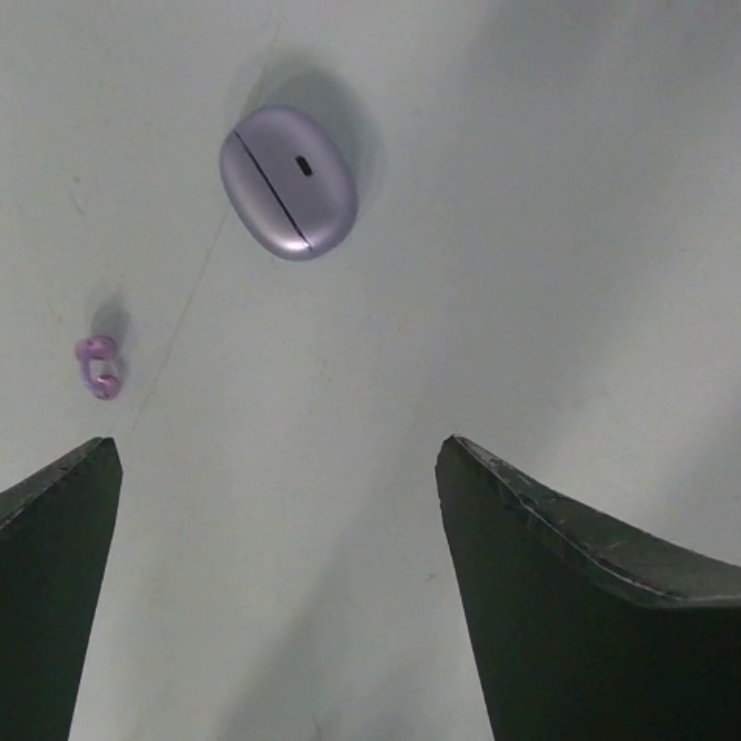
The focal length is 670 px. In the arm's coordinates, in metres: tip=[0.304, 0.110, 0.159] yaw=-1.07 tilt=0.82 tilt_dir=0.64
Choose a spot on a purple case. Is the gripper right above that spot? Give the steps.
Purple case: at (290, 189)
Going straight down, the gripper lands at: (327, 386)
Gap right in the picture ≈ -0.013 m
Gap up in the picture ≈ 0.080 m
Picture right, in the arm's axes = (cos(yaw), sin(yaw)) = (cos(-1.07), sin(-1.07)) = (0.480, -0.877)
Picture up, in the arm's axes = (-sin(yaw), cos(yaw)) = (0.877, 0.480)
Move = gap right * picture right + gap up * picture up = -0.013 * (0.480, -0.877) + 0.080 * (0.877, 0.480) = (0.064, 0.050) m
Goal = tip + move = (0.304, 0.110) + (0.064, 0.050) = (0.368, 0.160) m
Distance to move = sqrt(0.064^2 + 0.050^2) = 0.081 m
Lined up (within 0.02 m)? 0.081 >= 0.02, so no
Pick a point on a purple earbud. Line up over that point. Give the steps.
Purple earbud: at (94, 348)
Going straight down, the gripper lands at: (327, 386)
Gap right in the picture ≈ -0.103 m
Gap up in the picture ≈ 0.016 m
Picture right, in the arm's axes = (cos(yaw), sin(yaw)) = (cos(-1.07), sin(-1.07)) = (0.480, -0.877)
Picture up, in the arm's axes = (-sin(yaw), cos(yaw)) = (0.877, 0.480)
Move = gap right * picture right + gap up * picture up = -0.103 * (0.480, -0.877) + 0.016 * (0.877, 0.480) = (-0.035, 0.098) m
Goal = tip + move = (0.304, 0.110) + (-0.035, 0.098) = (0.269, 0.208) m
Distance to move = sqrt((-0.035)^2 + 0.098^2) = 0.104 m
Lined up before moving (within 0.02 m)? 0.104 >= 0.02, so no
